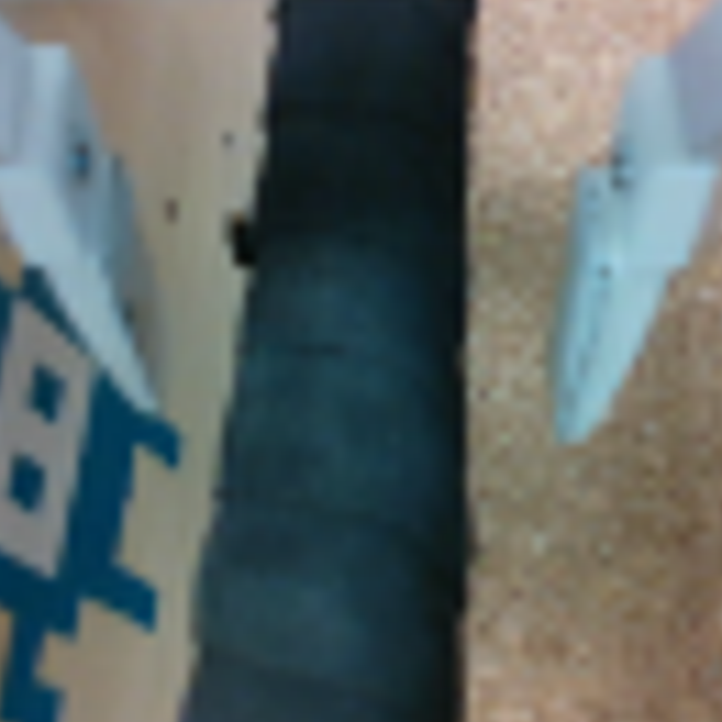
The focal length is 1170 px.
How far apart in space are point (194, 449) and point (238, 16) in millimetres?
67

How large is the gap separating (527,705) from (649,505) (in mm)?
53

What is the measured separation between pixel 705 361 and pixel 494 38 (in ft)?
0.37

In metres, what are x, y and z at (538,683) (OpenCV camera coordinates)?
(0.039, 0.071, 0.256)

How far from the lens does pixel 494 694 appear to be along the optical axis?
0.26 meters

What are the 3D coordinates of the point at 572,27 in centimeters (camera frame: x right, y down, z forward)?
(5.8, -9.2, 32.2)

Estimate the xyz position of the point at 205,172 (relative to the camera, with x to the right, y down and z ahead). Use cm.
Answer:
(-2.2, -2.7, 17.0)

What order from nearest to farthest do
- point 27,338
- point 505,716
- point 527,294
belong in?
point 27,338 < point 505,716 < point 527,294

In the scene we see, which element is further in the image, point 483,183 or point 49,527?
point 483,183

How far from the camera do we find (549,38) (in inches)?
12.69

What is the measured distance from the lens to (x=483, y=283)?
0.978ft

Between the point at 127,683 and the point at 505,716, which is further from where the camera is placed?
the point at 505,716

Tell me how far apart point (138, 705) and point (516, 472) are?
136 mm

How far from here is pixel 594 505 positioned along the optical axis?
0.885ft

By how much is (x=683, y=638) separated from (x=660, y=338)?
0.239 feet

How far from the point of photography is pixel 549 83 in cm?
31.6

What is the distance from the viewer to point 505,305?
29.5 centimetres

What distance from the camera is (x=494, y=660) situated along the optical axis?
26.1cm

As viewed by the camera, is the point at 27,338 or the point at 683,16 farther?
the point at 683,16

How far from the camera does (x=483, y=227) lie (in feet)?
1.00

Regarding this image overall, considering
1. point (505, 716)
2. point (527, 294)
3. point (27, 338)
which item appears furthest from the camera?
point (527, 294)

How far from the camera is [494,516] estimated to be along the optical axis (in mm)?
276

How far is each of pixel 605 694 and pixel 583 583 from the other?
0.03 metres
